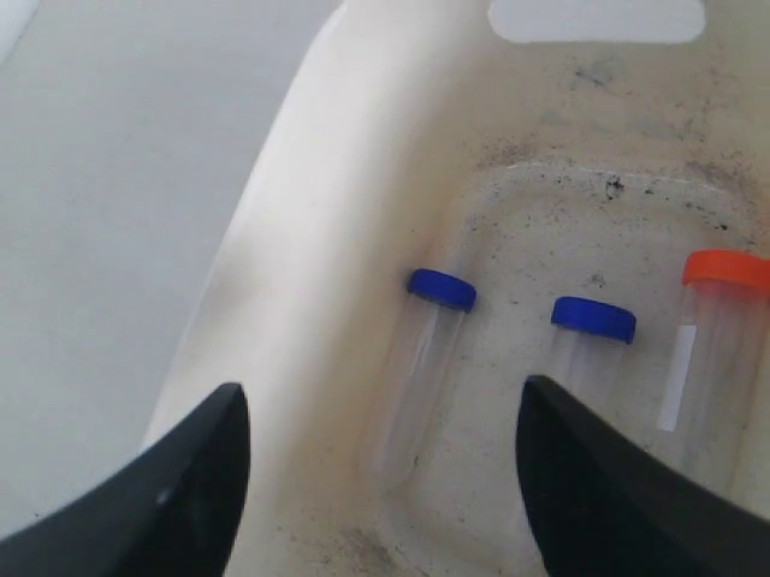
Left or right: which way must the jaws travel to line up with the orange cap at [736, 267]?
Looks like right.
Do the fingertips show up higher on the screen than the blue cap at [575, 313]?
No.
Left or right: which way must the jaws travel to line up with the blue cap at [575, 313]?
Looks like right.
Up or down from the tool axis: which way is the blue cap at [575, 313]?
Move down.
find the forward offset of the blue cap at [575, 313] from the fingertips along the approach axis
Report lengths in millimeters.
129 mm more.
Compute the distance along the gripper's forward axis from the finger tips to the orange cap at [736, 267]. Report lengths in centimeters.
Estimated 11.6 cm.
